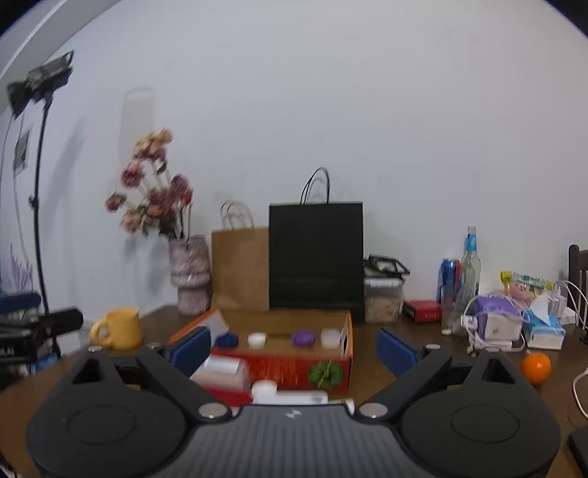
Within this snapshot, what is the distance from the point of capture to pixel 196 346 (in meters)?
0.111

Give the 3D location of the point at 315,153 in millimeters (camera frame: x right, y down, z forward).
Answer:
(62, -336, 772)

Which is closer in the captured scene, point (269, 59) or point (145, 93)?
point (269, 59)

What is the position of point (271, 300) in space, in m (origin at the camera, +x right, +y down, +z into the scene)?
(-0.064, 0.097, 0.756)

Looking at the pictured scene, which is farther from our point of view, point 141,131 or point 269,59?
point 141,131

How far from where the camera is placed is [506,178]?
2.130ft

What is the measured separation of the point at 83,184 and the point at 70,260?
0.406 m

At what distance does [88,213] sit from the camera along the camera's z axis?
1000mm

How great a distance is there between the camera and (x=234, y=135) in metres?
0.812

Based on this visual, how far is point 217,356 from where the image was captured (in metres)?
0.420

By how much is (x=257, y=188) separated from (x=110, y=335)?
602mm

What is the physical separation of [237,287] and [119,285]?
62.4 centimetres

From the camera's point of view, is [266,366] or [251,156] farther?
[251,156]

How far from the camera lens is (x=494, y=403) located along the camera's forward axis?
0.159 feet

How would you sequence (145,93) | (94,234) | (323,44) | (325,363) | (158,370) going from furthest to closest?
(94,234) > (145,93) > (323,44) > (325,363) > (158,370)

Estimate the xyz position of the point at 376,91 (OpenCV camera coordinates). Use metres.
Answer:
(0.255, -0.541, 0.698)

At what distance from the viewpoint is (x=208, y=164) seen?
2.772 feet

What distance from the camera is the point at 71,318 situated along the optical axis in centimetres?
15.6

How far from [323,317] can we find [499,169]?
72.7cm

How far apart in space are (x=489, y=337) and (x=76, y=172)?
5.689 feet

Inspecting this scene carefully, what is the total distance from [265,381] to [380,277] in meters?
0.412

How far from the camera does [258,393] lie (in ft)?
1.255

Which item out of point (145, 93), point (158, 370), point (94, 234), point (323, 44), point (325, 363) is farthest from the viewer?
point (94, 234)
